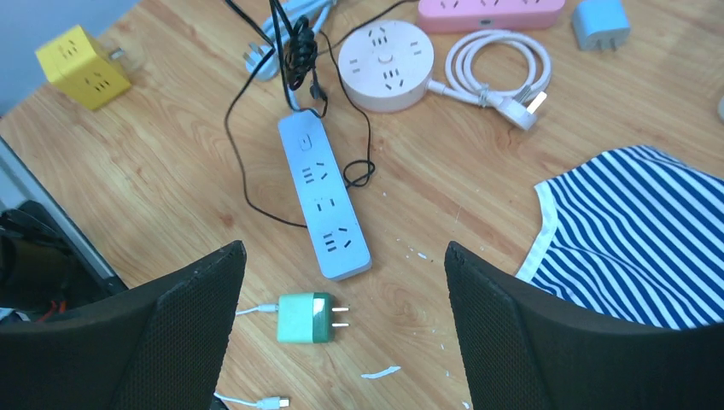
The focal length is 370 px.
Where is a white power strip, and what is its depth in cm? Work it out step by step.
Pixel: (333, 225)
Edge pixels: (300, 202), (344, 187)
Size in pixels = √((344 - 300)² + (202 - 187)²) = 46 px
True size ≈ 4.3 cm
Depth = focal length × true size / size in pixels = 370 × 4.3 / 46 = 34.6 cm
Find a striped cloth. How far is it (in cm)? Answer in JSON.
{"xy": [627, 254], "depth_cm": 30.8}
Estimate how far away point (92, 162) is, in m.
0.426
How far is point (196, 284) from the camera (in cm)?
10.6
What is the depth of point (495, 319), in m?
0.094
